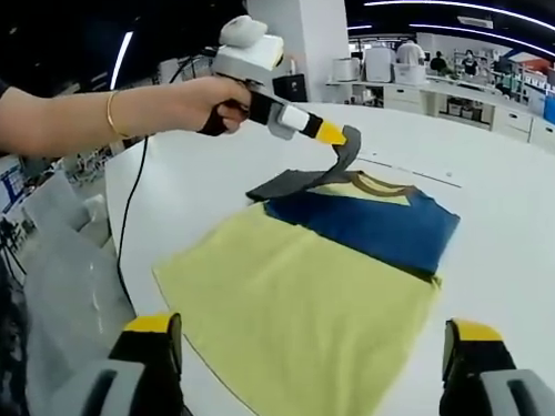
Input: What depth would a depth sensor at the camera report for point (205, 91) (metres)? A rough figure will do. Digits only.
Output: 0.21
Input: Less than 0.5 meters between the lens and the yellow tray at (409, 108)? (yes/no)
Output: Not in this picture.
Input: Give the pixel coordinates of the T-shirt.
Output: (310, 269)
